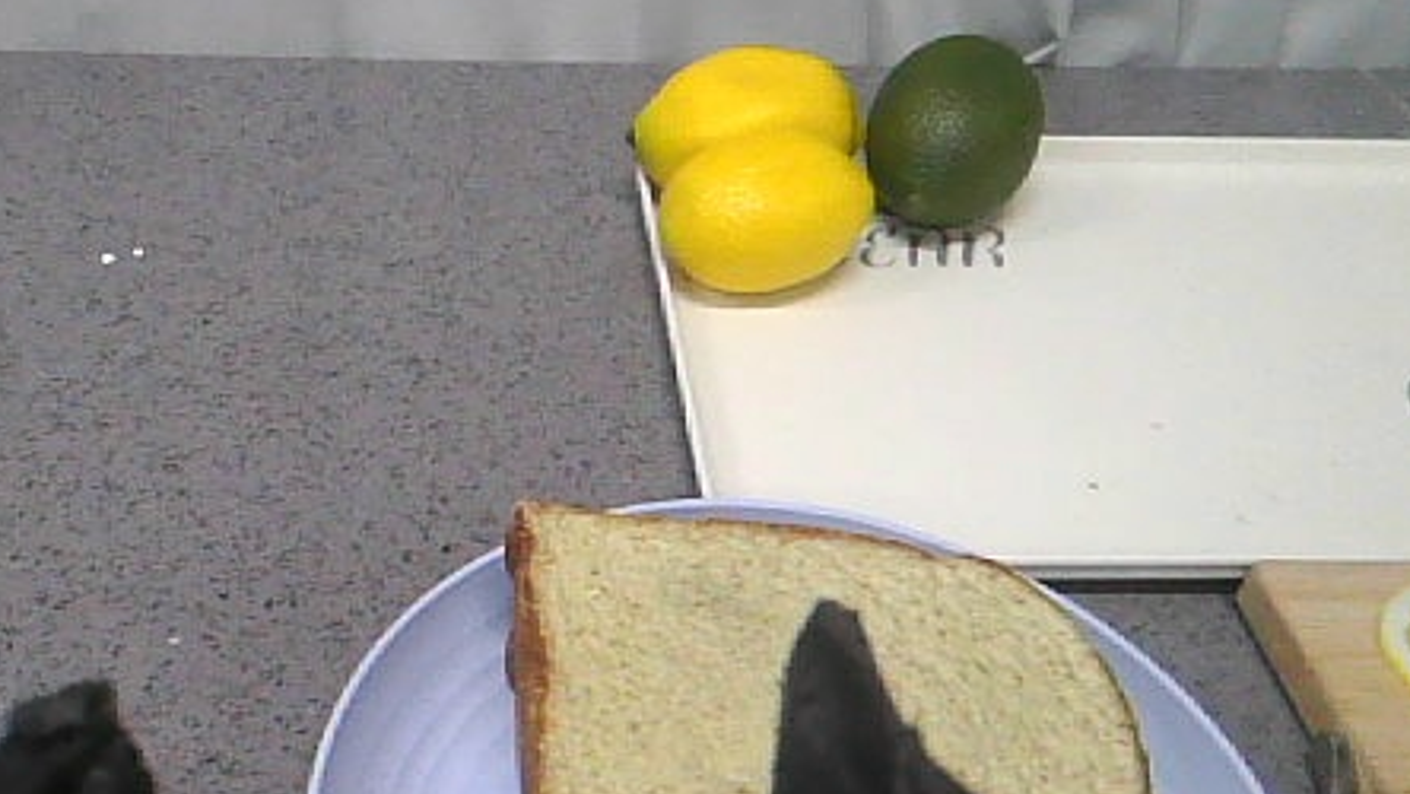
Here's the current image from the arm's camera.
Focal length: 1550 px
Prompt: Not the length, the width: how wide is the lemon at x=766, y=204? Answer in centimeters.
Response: 7.7 cm

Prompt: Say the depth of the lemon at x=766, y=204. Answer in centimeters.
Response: Around 55.2 cm.

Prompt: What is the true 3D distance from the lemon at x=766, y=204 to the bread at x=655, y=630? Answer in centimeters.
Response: Estimated: 23.6 cm.

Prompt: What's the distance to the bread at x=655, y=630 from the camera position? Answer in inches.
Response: Depth: 14.3 in.

